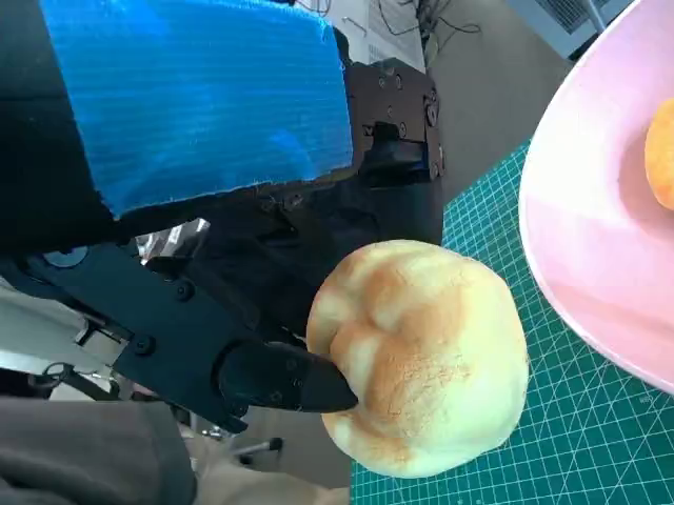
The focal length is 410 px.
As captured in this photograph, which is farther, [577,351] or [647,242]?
[577,351]

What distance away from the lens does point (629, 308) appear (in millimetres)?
175

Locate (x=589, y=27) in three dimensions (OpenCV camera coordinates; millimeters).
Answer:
(815, -731, 1313)

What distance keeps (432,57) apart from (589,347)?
2342 mm

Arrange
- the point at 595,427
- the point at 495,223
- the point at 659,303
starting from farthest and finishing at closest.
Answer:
1. the point at 495,223
2. the point at 595,427
3. the point at 659,303

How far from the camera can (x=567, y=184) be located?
0.697 feet

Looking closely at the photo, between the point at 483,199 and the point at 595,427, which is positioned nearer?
the point at 595,427

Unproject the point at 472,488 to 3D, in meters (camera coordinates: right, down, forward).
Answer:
(0.092, 0.156, 0.274)

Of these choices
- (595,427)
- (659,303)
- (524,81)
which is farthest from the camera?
(524,81)

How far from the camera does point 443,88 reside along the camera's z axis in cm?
203.8

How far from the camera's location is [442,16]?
7.677 ft

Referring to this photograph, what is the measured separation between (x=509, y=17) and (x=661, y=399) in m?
2.04

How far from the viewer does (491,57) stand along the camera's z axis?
180.6cm

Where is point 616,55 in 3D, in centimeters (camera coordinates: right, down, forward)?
(13.8, -9.8, 20.0)

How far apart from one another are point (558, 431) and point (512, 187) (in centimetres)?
19.6

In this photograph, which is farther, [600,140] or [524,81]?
[524,81]

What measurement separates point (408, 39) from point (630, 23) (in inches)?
84.80

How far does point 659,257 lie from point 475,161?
151.9cm

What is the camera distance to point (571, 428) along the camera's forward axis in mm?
237

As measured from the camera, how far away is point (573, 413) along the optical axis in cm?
23.8

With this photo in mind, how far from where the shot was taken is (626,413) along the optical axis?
0.22 metres

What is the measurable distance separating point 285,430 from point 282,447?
76mm

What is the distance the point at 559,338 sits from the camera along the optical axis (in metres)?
0.26
